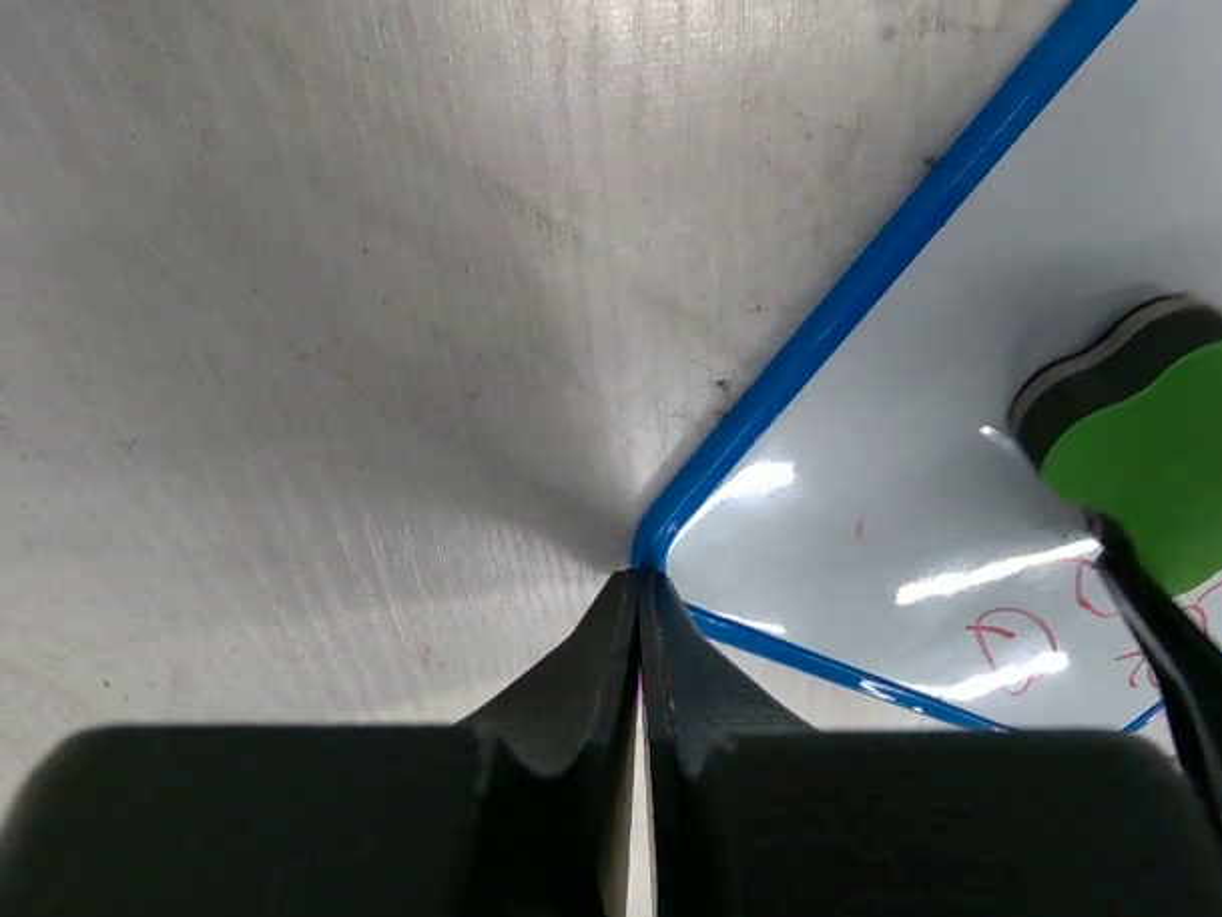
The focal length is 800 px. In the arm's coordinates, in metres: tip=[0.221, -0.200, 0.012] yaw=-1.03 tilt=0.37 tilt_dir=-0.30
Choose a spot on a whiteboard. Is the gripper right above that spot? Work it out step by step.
Whiteboard: pixel (879, 546)
Going straight down, the gripper lands at: (609, 570)
Gap right in the image ≈ 0.059 m
Gap up in the image ≈ -0.006 m (measured parallel to the ground, though from here the point appears above the landing spot)
Image right, in the arm's axes = (cos(yaw), sin(yaw)) = (cos(-1.03), sin(-1.03)) = (0.515, -0.857)
Image up, in the arm's axes = (-sin(yaw), cos(yaw)) = (0.857, 0.515)
Move = gap right × image right + gap up × image up = 0.059 × (0.515, -0.857) + (-0.006) × (0.857, 0.515) = (0.025, -0.054) m
Target = tip + move = (0.221, -0.200) + (0.025, -0.054) = (0.246, -0.254) m
Distance to move = √(0.025² + (-0.054)²) = 0.060 m
Lined up (within 0.02 m)? 0.060 ≥ 0.02, so no
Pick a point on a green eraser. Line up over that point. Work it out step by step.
Green eraser: pixel (1138, 426)
Going straight down, the gripper lands at: (609, 570)
Gap right in the image ≈ 0.096 m
Gap up in the image ≈ 0.028 m
Image right, in the arm's axes = (cos(yaw), sin(yaw)) = (cos(-1.03), sin(-1.03)) = (0.515, -0.857)
Image up, in the arm's axes = (-sin(yaw), cos(yaw)) = (0.857, 0.515)
Move = gap right × image right + gap up × image up = 0.096 × (0.515, -0.857) + 0.028 × (0.857, 0.515) = (0.073, -0.068) m
Target = tip + move = (0.221, -0.200) + (0.073, -0.068) = (0.294, -0.268) m
Distance to move = √(0.073² + (-0.068)²) = 0.100 m
Lined up already (within 0.02 m)? 0.100 ≥ 0.02, so no
